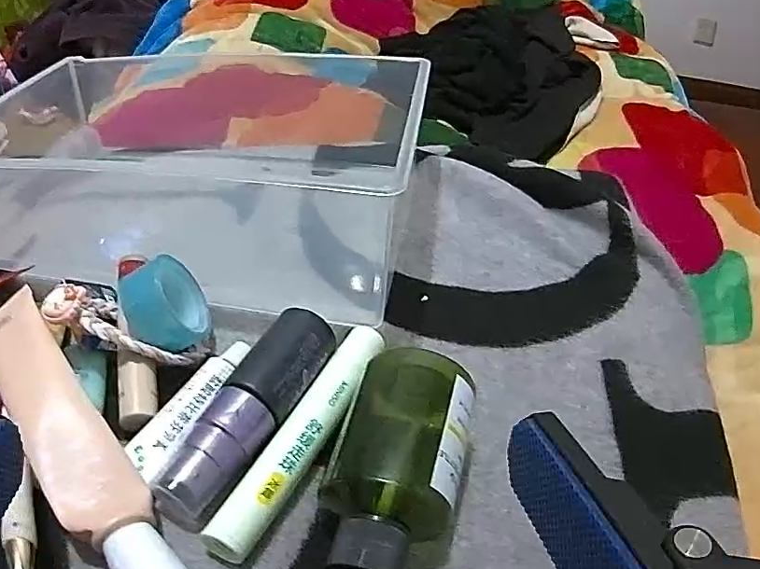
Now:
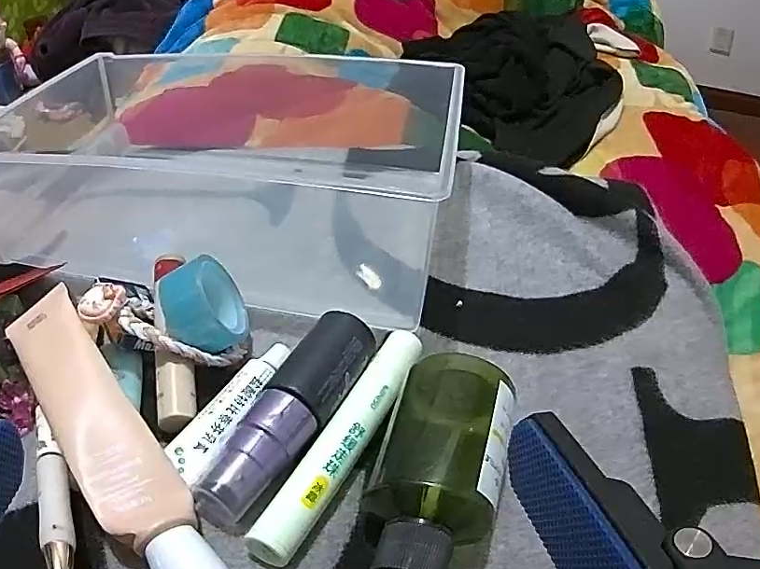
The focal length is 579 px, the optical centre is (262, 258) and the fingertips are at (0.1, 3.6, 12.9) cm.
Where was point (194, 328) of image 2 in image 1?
[154, 328]
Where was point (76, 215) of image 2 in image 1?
[46, 218]
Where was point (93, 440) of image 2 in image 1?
[54, 439]
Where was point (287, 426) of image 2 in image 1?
[243, 424]
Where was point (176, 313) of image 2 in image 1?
[136, 313]
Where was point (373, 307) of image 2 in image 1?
[336, 303]
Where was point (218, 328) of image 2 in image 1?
[179, 327]
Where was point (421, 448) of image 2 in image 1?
[378, 444]
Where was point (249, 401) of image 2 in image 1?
[208, 399]
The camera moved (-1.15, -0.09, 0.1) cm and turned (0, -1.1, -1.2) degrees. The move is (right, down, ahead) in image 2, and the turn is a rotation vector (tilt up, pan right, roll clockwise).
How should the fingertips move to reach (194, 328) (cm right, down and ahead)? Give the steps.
In image 1: (154, 328)
Lens distortion: small
Corrected for the turn = (154, 328) rotated by (0, 1.1, 1.2) degrees = (164, 326)
Shift in x = 164 − 194 = -30 px
Pixels from centre = 164 − 262 = -98 px
Depth = (focal length × move right − pixels from centre × move ahead) / shift = (579 × (-1.15) − (-98) × 0.1) / (-30) = (-665.85 − (-9.8)) / (-30) = -656.05 / (-30) = 21.9 cm
Right of the camera = (x − centre x) × depth / focal length = (194 − 262) × 21.9 / 579 = -2.6 cm
Down from the camera = (y − centre y) × depth / focal length = (328 − 258) × 21.9 / 579 = 2.6 cm
Offset = (right, down, depth) − fingertips = (-2.6, 2.6, 21.9) − (0.1, 3.6, 12.9) = (-2.7, -1.0, 9.0) cm
Is that point where the fingertips would close? no
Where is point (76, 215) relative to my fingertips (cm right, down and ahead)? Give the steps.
In image 1: (46, 218)
Lens distortion: too large to triangulate
Depth ≈ 26.8 cm
Right of the camera ≈ -9.0 cm
Down from the camera ≈ -2.0 cm
Offset = (right, down, depth) − fingertips = (-9.0, -2.0, 26.8) − (0.1, 3.6, 12.9) = (-9.1, -5.6, 13.9) cm
Is that point where the fingertips would close? no
